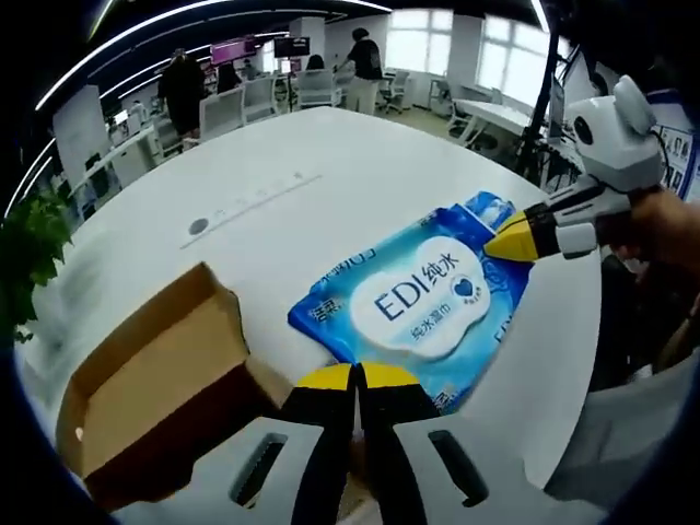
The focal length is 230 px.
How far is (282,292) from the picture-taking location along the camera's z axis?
246 millimetres

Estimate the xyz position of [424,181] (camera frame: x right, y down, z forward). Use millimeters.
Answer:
(128, -151, 413)

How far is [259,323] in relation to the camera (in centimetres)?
21.9

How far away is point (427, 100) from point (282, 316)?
516.8 centimetres

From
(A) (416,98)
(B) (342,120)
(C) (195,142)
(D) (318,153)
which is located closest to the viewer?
(D) (318,153)

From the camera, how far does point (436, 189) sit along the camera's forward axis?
0.394 metres

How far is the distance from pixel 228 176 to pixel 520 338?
0.593 meters

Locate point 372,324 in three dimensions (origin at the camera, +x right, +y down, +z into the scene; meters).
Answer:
(0.009, 0.038, 0.133)

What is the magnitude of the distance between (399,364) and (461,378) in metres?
0.043

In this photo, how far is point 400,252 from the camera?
0.163 meters

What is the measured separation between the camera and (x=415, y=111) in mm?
3909

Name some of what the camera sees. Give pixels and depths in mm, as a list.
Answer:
- white round table (327, 163): 452 mm

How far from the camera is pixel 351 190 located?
0.381 metres

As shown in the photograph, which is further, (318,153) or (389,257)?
(318,153)

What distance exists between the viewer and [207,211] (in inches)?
13.64

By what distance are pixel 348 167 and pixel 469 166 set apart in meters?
0.298

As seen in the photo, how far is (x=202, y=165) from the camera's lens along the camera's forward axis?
0.492m

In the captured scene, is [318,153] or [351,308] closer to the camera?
[351,308]
